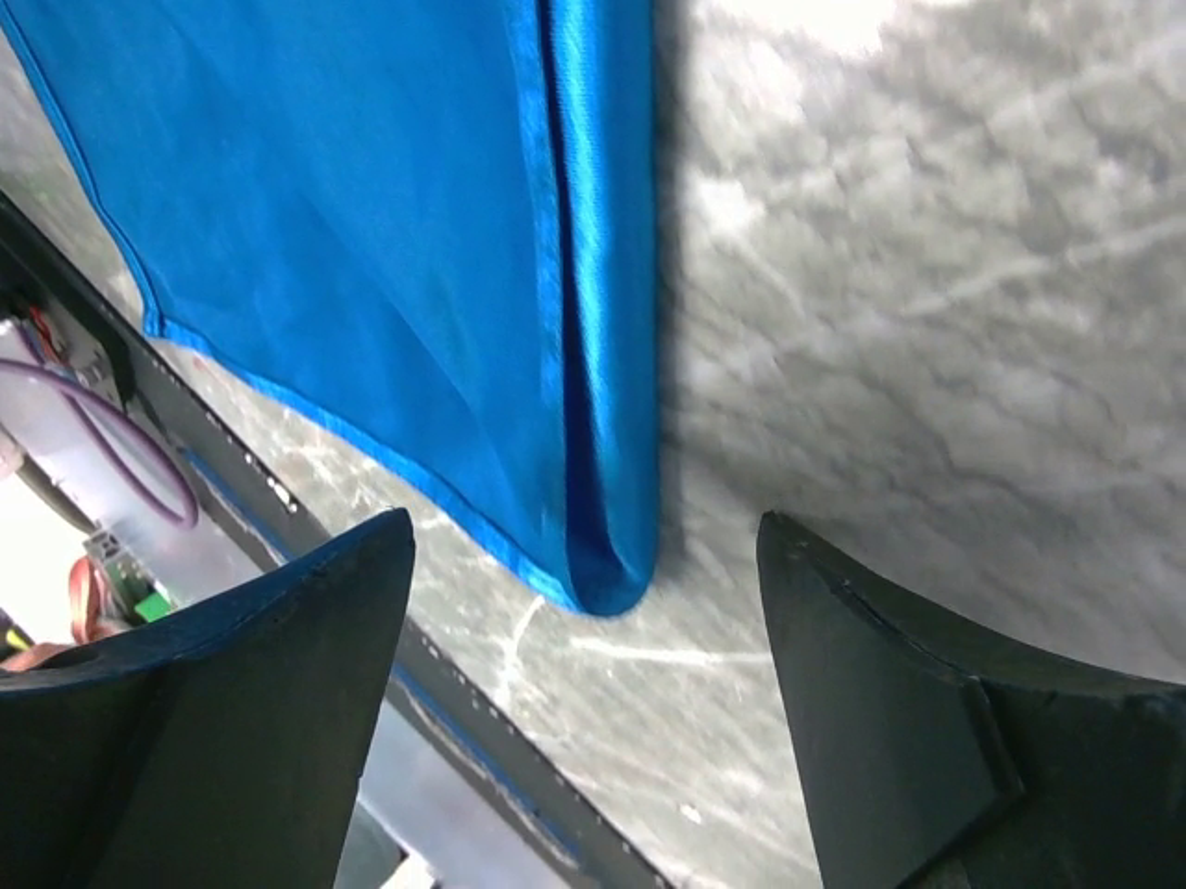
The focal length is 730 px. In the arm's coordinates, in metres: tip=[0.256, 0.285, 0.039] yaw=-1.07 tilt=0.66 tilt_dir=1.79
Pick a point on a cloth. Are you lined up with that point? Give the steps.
Cloth: pixel (377, 202)
Going straight down, the gripper lands at: (608, 505)
Error right in the image ≈ -0.072 m
Error up in the image ≈ 0.046 m
Image right, in the arm's axes = (cos(yaw), sin(yaw)) = (cos(-1.07), sin(-1.07)) = (0.480, -0.877)
Image up, in the arm's axes = (-sin(yaw), cos(yaw)) = (0.877, 0.480)
Move = error right * image right + error up * image up = -0.072 * (0.480, -0.877) + 0.046 * (0.877, 0.480) = (0.006, 0.085) m
New position = tip + move = (0.256, 0.285) + (0.006, 0.085) = (0.262, 0.370) m
Distance to move = sqrt(0.006^2 + 0.085^2) = 0.085 m
Lined up (within 0.02 m)? 0.085 >= 0.02, so no
